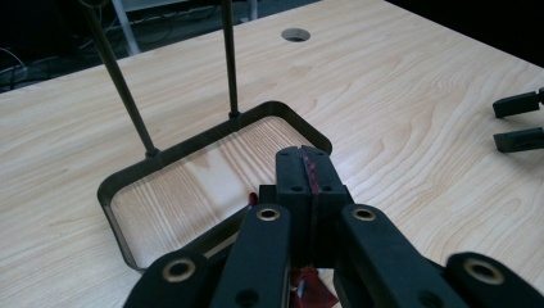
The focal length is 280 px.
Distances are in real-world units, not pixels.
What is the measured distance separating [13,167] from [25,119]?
0.07 metres

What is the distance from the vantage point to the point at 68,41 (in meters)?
1.32

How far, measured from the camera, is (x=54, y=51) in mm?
1367

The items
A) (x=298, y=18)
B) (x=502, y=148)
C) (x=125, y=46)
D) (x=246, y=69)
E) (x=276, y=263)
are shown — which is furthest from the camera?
(x=125, y=46)

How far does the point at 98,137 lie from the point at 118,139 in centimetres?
2.3

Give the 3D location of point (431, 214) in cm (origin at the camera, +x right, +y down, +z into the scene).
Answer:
(14.7, 5.6, 25.6)

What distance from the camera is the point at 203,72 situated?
393mm

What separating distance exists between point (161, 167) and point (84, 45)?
5.801 feet

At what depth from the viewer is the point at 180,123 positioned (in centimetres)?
32.7

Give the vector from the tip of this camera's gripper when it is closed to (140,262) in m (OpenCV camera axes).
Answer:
(-0.112, 0.076, 0.101)

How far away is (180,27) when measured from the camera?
1.76m

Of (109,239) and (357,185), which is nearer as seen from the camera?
(109,239)

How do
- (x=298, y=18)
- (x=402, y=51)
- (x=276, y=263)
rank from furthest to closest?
1. (x=298, y=18)
2. (x=402, y=51)
3. (x=276, y=263)

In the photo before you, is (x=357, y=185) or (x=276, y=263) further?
(x=357, y=185)

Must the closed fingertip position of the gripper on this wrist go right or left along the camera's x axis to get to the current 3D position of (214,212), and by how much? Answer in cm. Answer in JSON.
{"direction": "left", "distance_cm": 6.0}

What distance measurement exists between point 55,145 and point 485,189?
450mm

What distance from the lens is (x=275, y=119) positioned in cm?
32.1

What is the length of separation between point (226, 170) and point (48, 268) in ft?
0.53

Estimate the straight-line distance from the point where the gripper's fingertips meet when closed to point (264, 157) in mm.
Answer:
173

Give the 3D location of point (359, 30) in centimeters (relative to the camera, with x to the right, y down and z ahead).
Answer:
(15.4, -21.8, 48.7)

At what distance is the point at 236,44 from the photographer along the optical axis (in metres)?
0.45

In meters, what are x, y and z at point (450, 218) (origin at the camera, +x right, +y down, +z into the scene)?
(0.164, 0.059, 0.254)

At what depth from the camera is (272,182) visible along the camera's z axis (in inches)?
10.42

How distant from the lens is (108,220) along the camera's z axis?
217 millimetres

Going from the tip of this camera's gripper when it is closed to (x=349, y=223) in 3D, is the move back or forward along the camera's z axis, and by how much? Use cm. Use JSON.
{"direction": "back", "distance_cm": 4.6}

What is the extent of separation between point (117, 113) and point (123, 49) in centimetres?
152.0

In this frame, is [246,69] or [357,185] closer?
[357,185]
